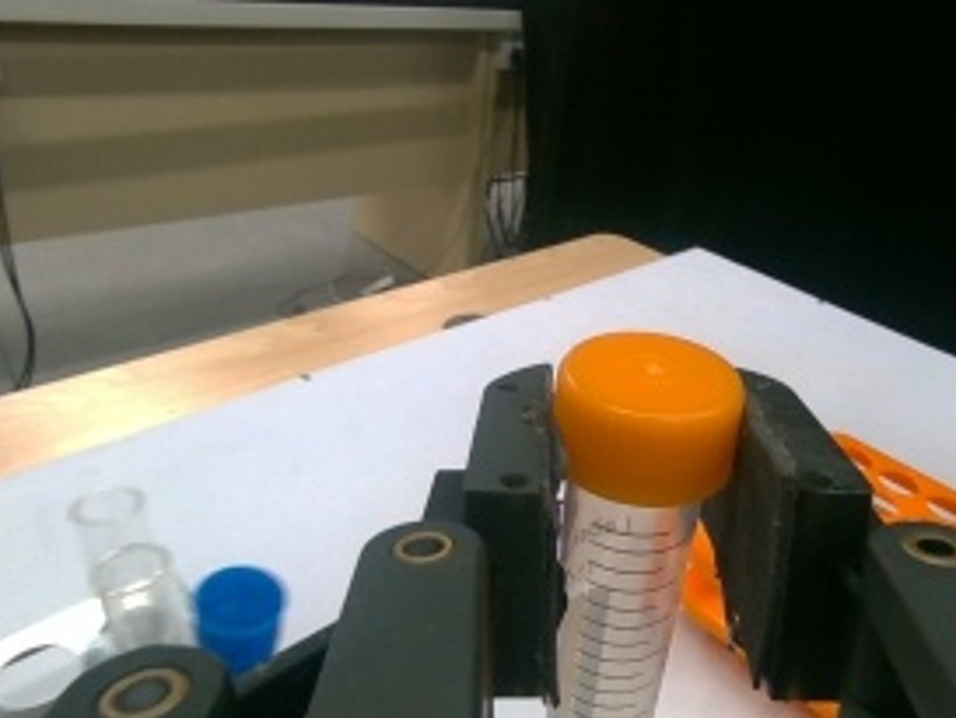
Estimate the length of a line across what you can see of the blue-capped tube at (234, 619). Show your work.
Actual size ≈ 1.4 cm
Edges: (197, 624), (280, 615)
Apparent size = √((280 - 197)² + (624 - 615)²) = 83 px
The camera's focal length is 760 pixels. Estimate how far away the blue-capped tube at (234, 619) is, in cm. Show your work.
Distance from the camera = focal length · actual size / apparent size = 760 · 1.4 / 83 = 12.8 cm
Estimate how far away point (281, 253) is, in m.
2.177
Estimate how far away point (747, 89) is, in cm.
129.9
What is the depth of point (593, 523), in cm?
9.8
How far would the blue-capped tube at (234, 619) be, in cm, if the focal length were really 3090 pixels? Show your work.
Distance from the camera = focal length · actual size / apparent size = 3090 · 1.4 / 83 = 52.1 cm
